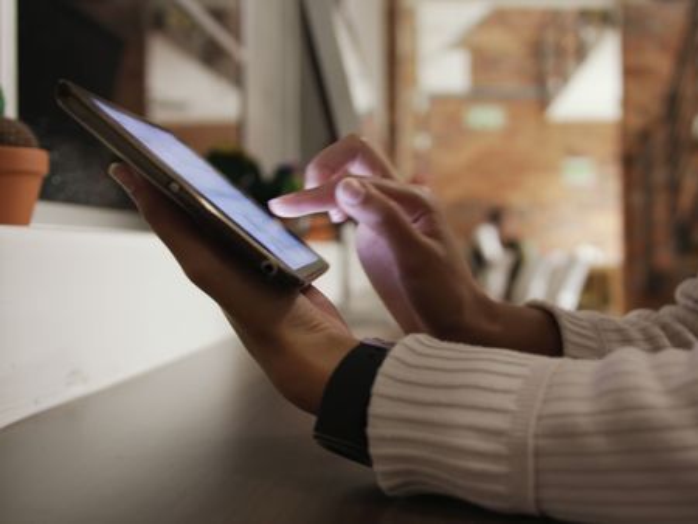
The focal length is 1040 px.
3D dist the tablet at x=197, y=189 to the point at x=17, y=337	0.265 m
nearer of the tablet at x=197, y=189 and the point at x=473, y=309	the tablet at x=197, y=189
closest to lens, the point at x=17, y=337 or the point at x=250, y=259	the point at x=250, y=259
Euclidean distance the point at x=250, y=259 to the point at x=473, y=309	0.276 m
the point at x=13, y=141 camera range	0.859 m
